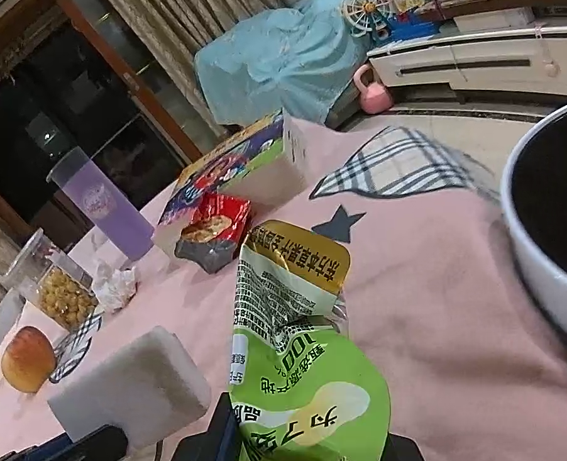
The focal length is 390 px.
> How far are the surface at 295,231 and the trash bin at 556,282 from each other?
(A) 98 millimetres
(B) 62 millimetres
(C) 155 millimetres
A
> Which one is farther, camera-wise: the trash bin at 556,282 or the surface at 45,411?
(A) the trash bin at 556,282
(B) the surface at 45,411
B
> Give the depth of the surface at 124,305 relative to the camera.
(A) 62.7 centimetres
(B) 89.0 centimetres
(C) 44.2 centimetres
C
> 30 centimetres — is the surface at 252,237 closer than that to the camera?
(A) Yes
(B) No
A
